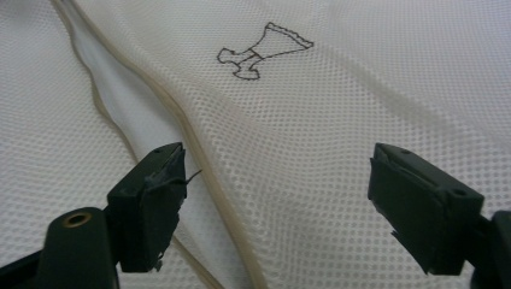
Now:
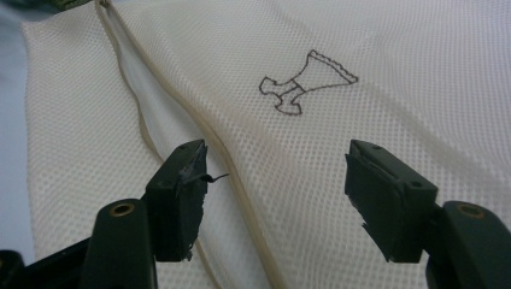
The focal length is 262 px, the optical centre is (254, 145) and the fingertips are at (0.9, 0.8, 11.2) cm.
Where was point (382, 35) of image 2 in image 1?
[336, 6]
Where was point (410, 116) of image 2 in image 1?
[367, 74]
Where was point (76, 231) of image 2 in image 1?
[25, 214]
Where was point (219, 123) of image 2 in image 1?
[176, 89]
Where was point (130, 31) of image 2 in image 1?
[82, 10]
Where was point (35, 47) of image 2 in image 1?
out of view
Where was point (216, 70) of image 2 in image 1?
[173, 43]
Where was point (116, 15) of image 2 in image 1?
out of view
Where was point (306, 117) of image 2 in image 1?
[264, 80]
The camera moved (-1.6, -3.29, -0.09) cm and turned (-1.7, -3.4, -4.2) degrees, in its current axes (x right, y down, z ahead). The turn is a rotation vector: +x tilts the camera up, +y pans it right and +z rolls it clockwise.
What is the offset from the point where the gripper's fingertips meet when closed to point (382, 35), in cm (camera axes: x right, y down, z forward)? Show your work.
Match in image 1: (336, 6)
Lens distortion: small
With the camera's turn undone = (336, 6) rotated by (1.7, 3.4, 4.2) degrees = (366, 0)
Parallax in y = 0 - 35 = -35 px
Pixels from centre = 0 - 145 = -145 px
Depth = (focal length * move down - pixels from centre * move ahead) / parallax = (262 * (-3.29) - (-145) * (-0.09)) / (-35) = (-861.98 - 13.05) / (-35) = -875.03 / (-35) = 25.0 cm
Right of the camera = (x - centre x) * depth / focal length = (382 - 254) * 25.0 / 262 = 12.2 cm
Down from the camera = (y - centre y) * depth / focal length = (35 - 145) * 25.0 / 262 = -10.5 cm
Offset = (right, down, depth) - fingertips = (12.2, -10.5, 25.0) - (0.9, 0.8, 11.2) = (11.3, -11.3, 13.8) cm
Would the fingertips close on that exact spot? no
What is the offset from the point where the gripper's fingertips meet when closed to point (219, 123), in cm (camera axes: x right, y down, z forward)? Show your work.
Match in image 1: (176, 89)
Lens distortion: small
With the camera's turn undone = (176, 89) rotated by (1.7, 3.4, 4.2) degrees = (197, 77)
Parallax in y = 77 - 123 = -46 px
Pixels from centre = 77 - 145 = -68 px
Depth = (focal length * move down - pixels from centre * move ahead) / parallax = (262 * (-3.29) - (-68) * (-0.09)) / (-46) = (-861.98 - 6.12) / (-46) = -868.1 / (-46) = 18.9 cm
Right of the camera = (x - centre x) * depth / focal length = (219 - 254) * 18.9 / 262 = -2.5 cm
Down from the camera = (y - centre y) * depth / focal length = (123 - 145) * 18.9 / 262 = -1.6 cm
Offset = (right, down, depth) - fingertips = (-2.5, -1.6, 18.9) - (0.9, 0.8, 11.2) = (-3.4, -2.4, 7.7) cm
Would the fingertips close on that exact spot? no
